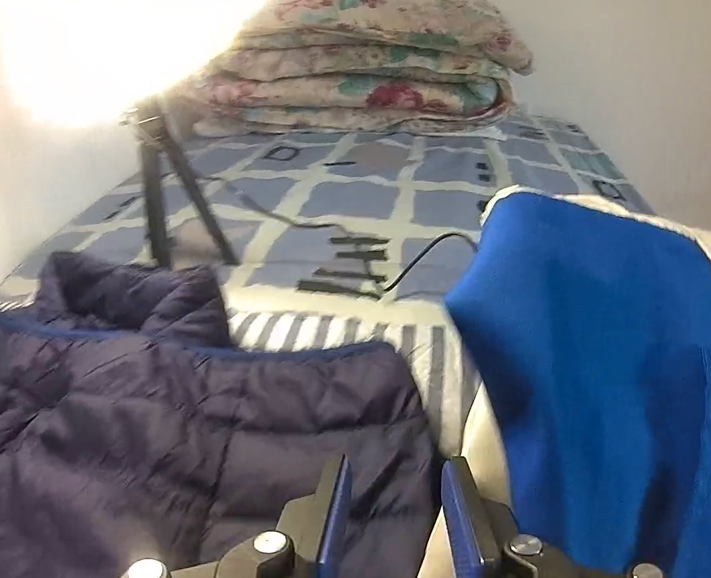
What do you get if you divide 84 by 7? Dividing 84 by 7 gives 12.
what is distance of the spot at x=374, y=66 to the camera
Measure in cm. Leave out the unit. 70.7
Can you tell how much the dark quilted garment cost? No, I can't tell its price.
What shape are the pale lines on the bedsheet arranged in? They cross each other to form a grid of roughly square blocks.
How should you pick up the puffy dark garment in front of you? I should pinch a fold of the fabric gently and lift it slowly so it doesn't snag or tear.
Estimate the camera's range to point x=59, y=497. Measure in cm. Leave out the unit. 17.7
